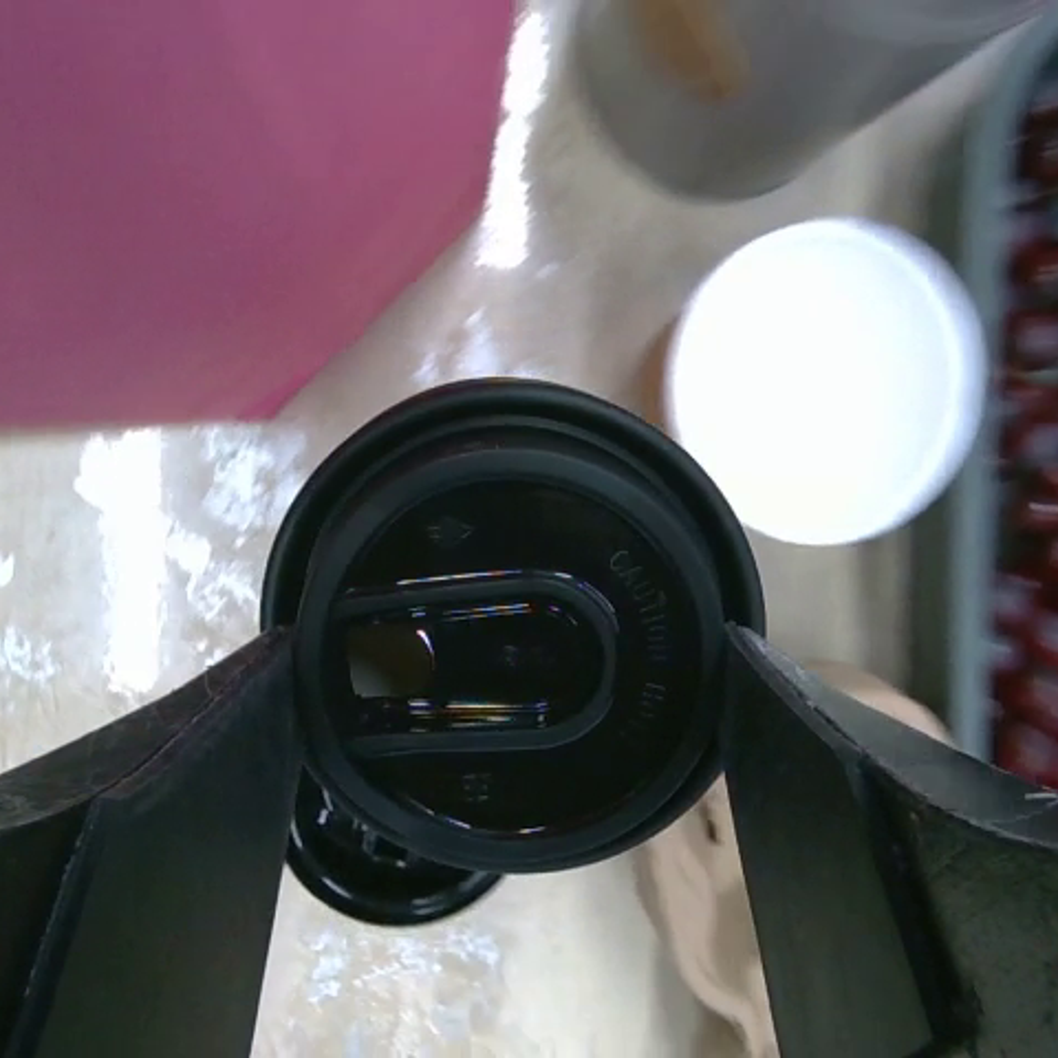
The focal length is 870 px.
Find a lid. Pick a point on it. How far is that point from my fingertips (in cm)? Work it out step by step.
Where the fingertips would meet: pixel (514, 647), depth: about 14.9 cm
Lid: pixel (825, 362), depth: about 24.0 cm
Forward = object depth - fingertip depth = 24.0 - 14.9 = 9.1 cm
Right of the fingertips: about 8.5 cm
Down from the fingertips: about -6.8 cm
Total distance = sqrt(forward^2 + right^2 + down^2) = sqrt(9.1^2 + 8.5^2 + (-6.8)^2) = 14.2 cm
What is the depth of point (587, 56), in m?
0.295
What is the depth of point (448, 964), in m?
0.340
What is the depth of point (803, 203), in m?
0.324
